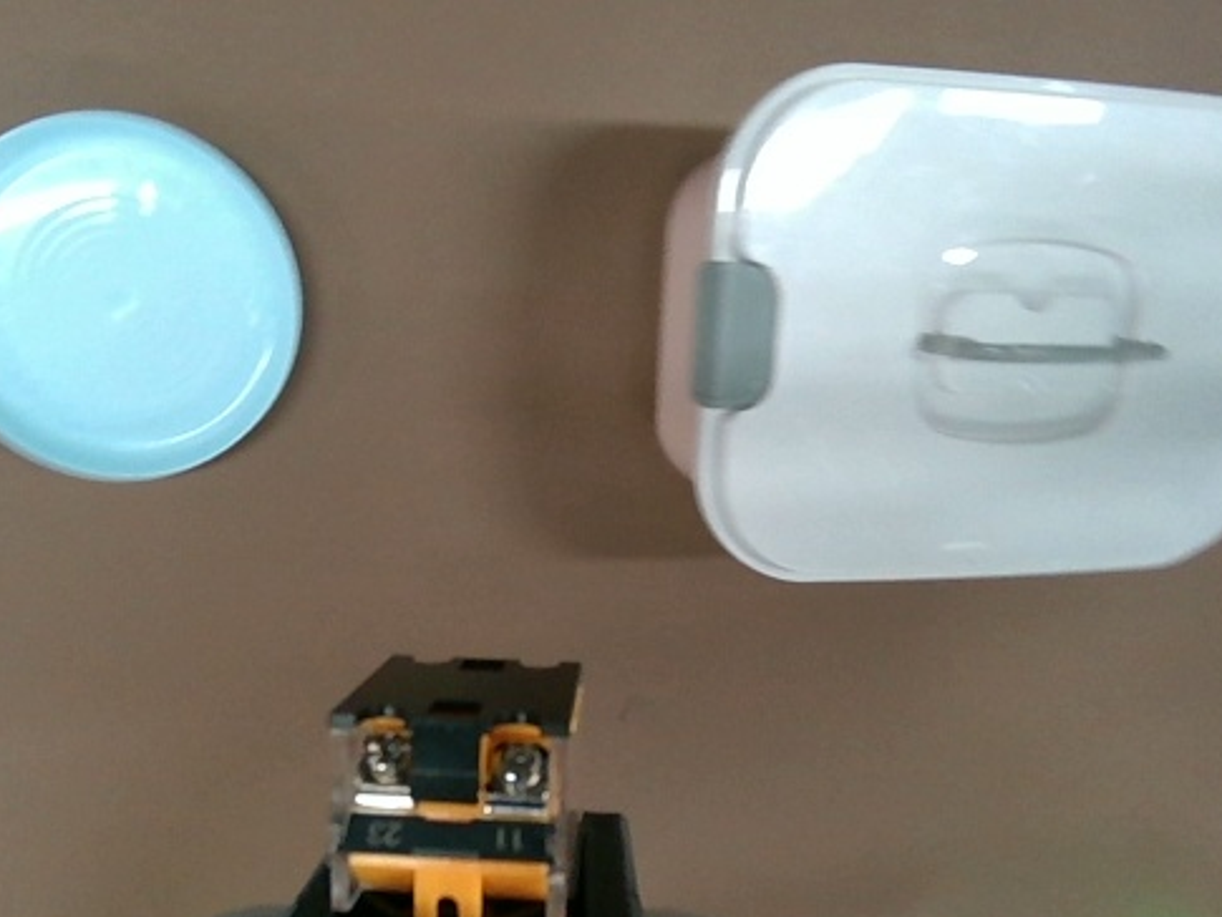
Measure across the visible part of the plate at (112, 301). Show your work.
Actual size ≈ 19.0 cm
Edges: (109, 112), (109, 479)
Size in pixels = 479 − 112 = 367 px
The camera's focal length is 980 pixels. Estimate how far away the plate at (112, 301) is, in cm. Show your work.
Distance = focal length × actual size / size in pixels = 980 × 19.0 / 367 = 50.7 cm
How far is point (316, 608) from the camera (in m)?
0.588
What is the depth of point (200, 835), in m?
0.609
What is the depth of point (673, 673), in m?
0.653
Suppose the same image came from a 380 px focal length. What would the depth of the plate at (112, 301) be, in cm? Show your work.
Distance = focal length × actual size / size in pixels = 380 × 19.0 / 367 = 19.7 cm
